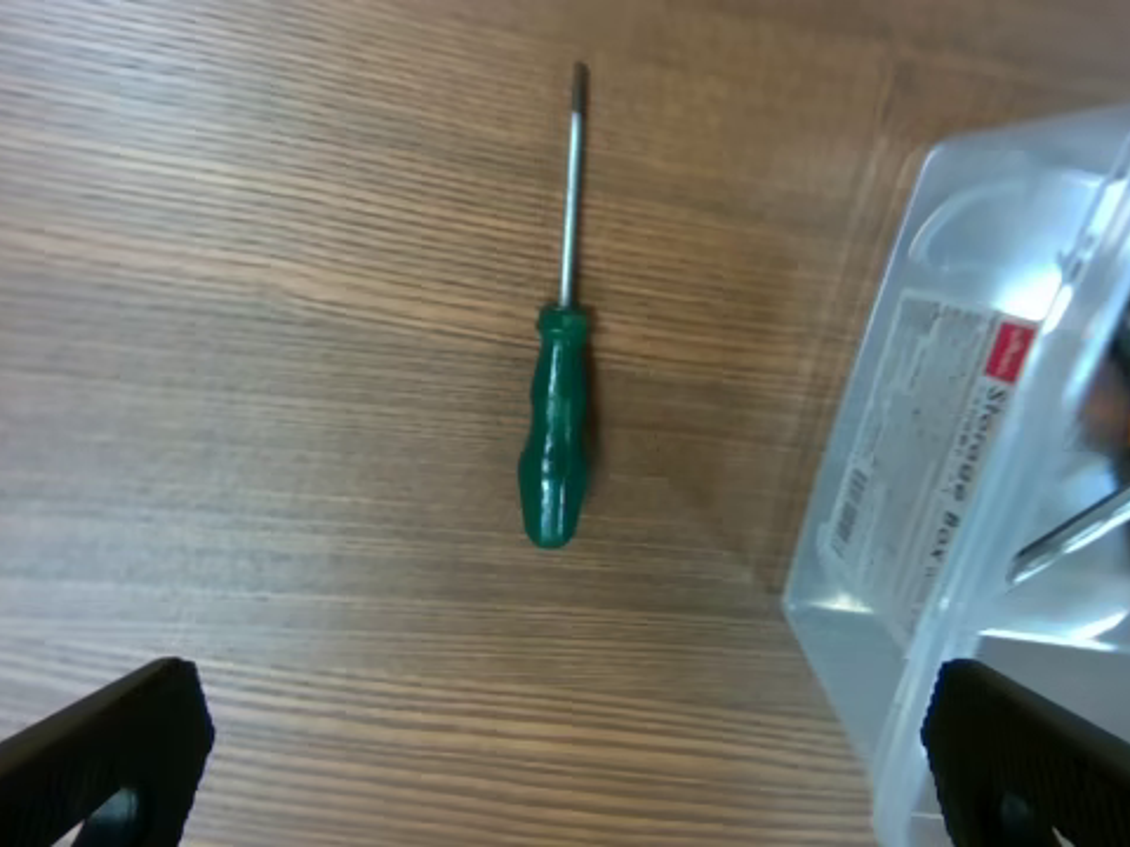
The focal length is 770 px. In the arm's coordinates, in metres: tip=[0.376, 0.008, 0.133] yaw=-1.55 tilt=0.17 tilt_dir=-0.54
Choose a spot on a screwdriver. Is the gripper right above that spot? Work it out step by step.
Screwdriver: pixel (554, 459)
Where the gripper would land: (530, 401)
Offset right in the picture ≈ 0.007 m
Offset up in the picture ≈ -0.016 m
Picture right, in the arm's axes = (cos(yaw), sin(yaw)) = (cos(-1.55), sin(-1.55)) = (0.021, -1.000)
Picture up, in the arm's axes = (-sin(yaw), cos(yaw)) = (1.000, 0.021)
Move = offset right × picture right + offset up × picture up = 0.007 × (0.021, -1.000) + (-0.016) × (1.000, 0.021) = (-0.016, -0.007) m
New position = tip + move = (0.376, 0.008) + (-0.016, -0.007) = (0.360, 0.001) m
Length of the move = √((-0.016)² + (-0.007)²) = 0.017 m
Lined up (within 0.02 m)? 0.017 < 0.02, so yes
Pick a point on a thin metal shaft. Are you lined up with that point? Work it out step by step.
Thin metal shaft: pixel (580, 69)
Where the gripper would land: (530, 401)
Offset right in the picture ≈ 0.015 m
Offset up in the picture ≈ 0.091 m
Picture right, in the arm's axes = (cos(yaw), sin(yaw)) = (cos(-1.55), sin(-1.55)) = (0.021, -1.000)
Picture up, in the arm's axes = (-sin(yaw), cos(yaw)) = (1.000, 0.021)
Move = offset right × picture right + offset up × picture up = 0.015 × (0.021, -1.000) + 0.091 × (1.000, 0.021) = (0.091, -0.013) m
New position = tip + move = (0.376, 0.008) + (0.091, -0.013) = (0.467, -0.005) m
Length of the move = √(0.091² + (-0.013)²) = 0.092 m
Lined up (within 0.02 m)? 0.092 ≥ 0.02, so no
